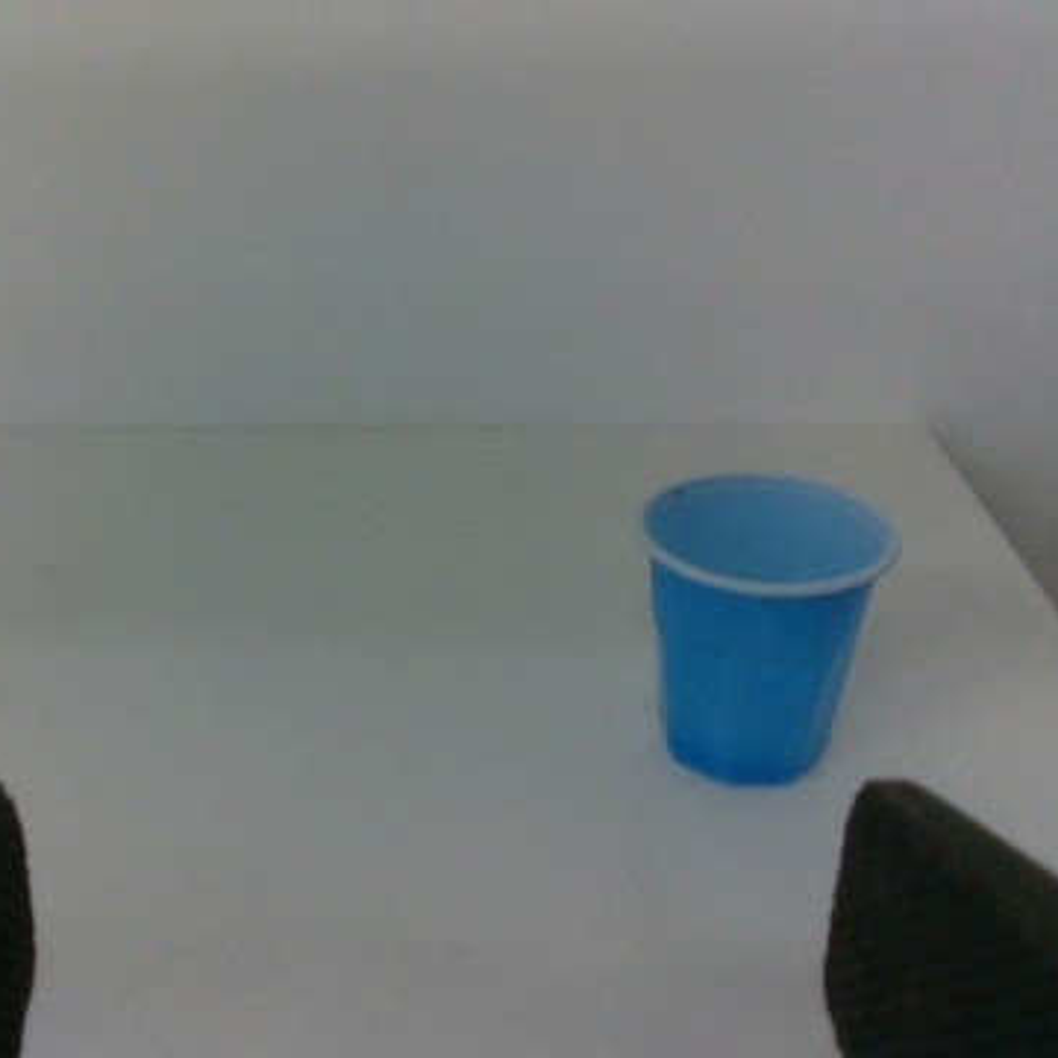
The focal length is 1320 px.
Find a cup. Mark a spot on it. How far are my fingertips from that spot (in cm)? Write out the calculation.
Where the fingertips would meet: at (424, 894), depth ≈ 11.9 cm
Cup: at (768, 548), depth ≈ 40.3 cm
Ahead = object depth − fingertip depth = 40.3 − 11.9 = 28.4 cm
Right of the fingertips ≈ 12.2 cm
Down from the fingertips ≈ -2.8 cm
Straight-line distance = √(ahead² + right² + down²) = √(28.4² + 12.2² + (-2.8)²) = 31.0 cm
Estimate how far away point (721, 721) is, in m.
0.386
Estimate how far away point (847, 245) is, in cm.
59.6
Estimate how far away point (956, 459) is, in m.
0.640
